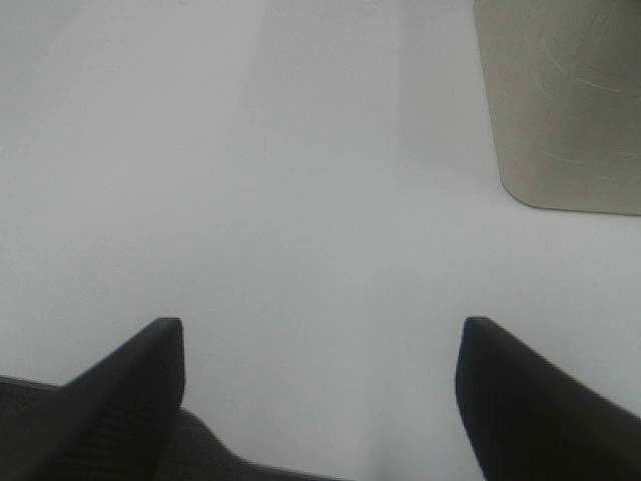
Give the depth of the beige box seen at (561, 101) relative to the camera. The estimated depth of the beige box seen at (561, 101) from the camera is 331 mm.
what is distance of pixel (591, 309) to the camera The distance from the camera to pixel (591, 309) is 355 mm.
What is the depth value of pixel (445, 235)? Measured from the camera, pixel (445, 235) is 390 mm away.
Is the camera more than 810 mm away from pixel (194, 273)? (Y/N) N
